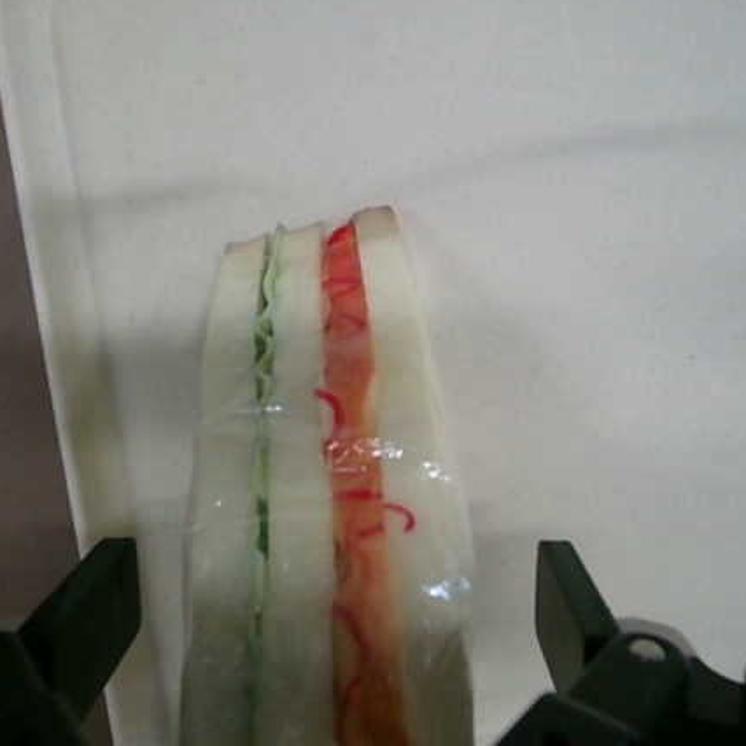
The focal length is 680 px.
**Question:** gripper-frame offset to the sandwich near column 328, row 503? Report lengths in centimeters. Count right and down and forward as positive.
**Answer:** (-0.1, -2.5, -2.8)

